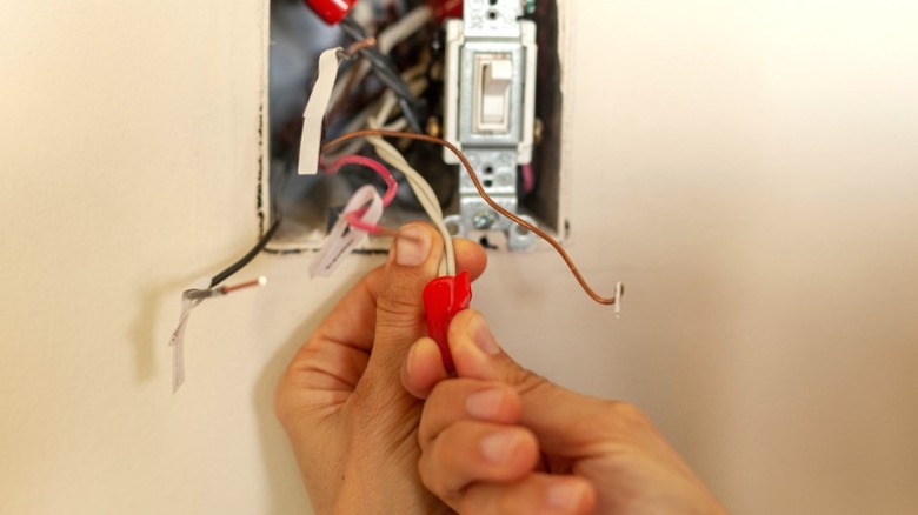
**Question:** Need depth of the red wire nut near (x=445, y=309) from the camera. Give it in centimetres.
**Answer:** 30 centimetres

**Question:** Need depth of the spot at (x=280, y=401) from the camera. Give it in centimetres.
**Answer:** 34 centimetres

**Question:** Need depth of the spot at (x=65, y=247) from the camera. Give it in centimetres.
**Answer:** 33 centimetres

**Question:** Need depth of the spot at (x=170, y=306) from the camera. Give it in centimetres.
**Answer:** 33 centimetres

**Question:** Need depth of the spot at (x=778, y=278) from the camera. Give it in centimetres.
**Answer:** 36 centimetres

**Question:** Checking: how far is the spot at (x=280, y=401) from the red wire nut near (x=445, y=309)? Give it in centimetres.
**Answer:** 8 centimetres

